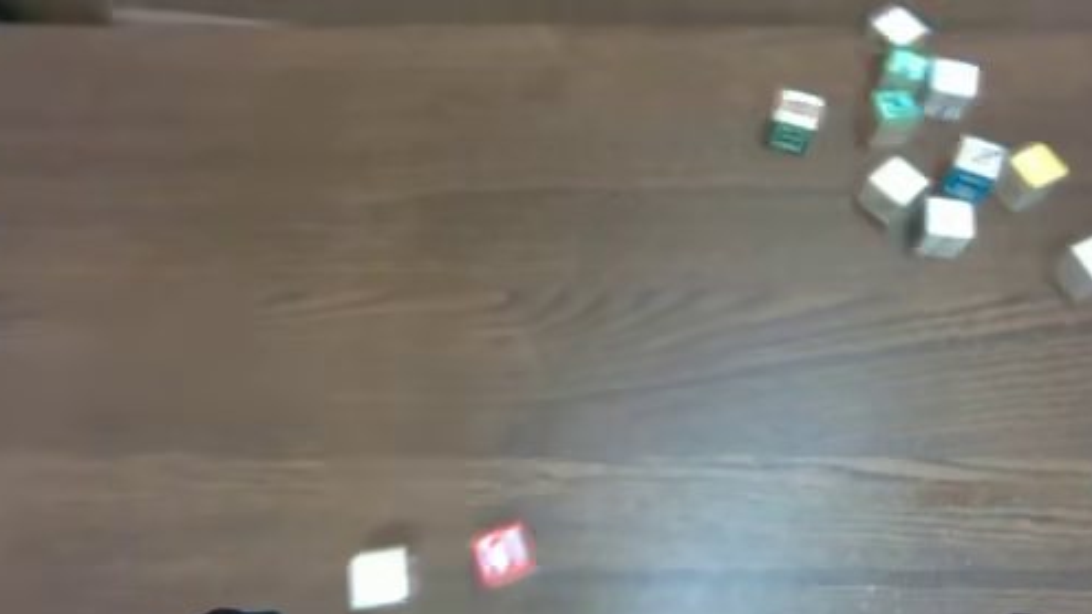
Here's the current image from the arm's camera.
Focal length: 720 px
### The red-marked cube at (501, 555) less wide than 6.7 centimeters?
Yes.

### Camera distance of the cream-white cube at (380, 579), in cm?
41.1

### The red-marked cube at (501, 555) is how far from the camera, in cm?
41.4

